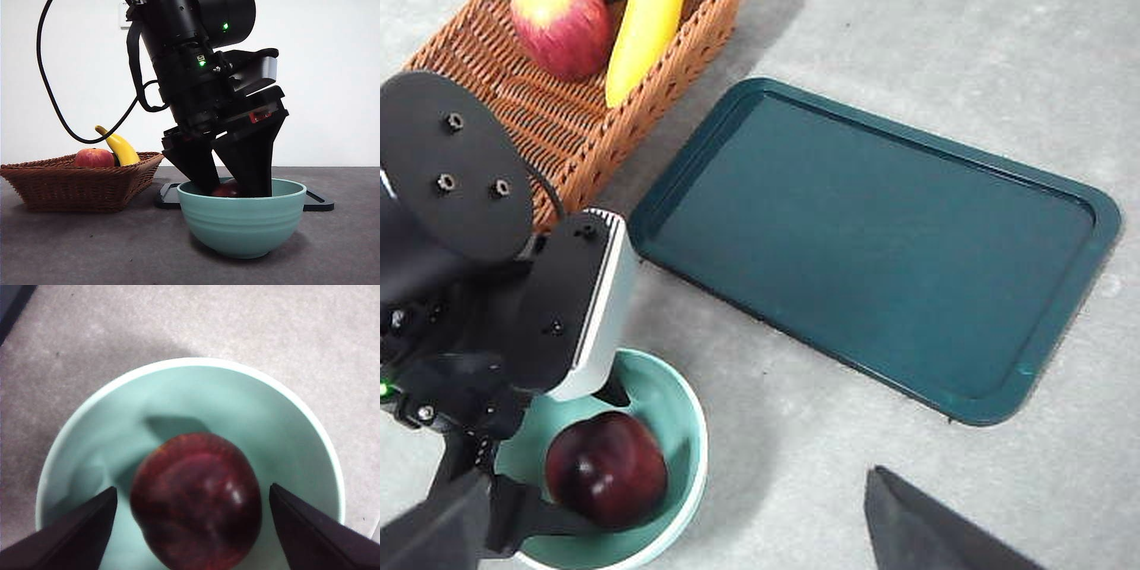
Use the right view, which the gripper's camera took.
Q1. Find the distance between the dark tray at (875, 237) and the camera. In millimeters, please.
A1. I'd estimate 435 mm.

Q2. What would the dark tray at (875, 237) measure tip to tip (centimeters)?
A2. I'd put the dark tray at (875, 237) at 26.9 cm.

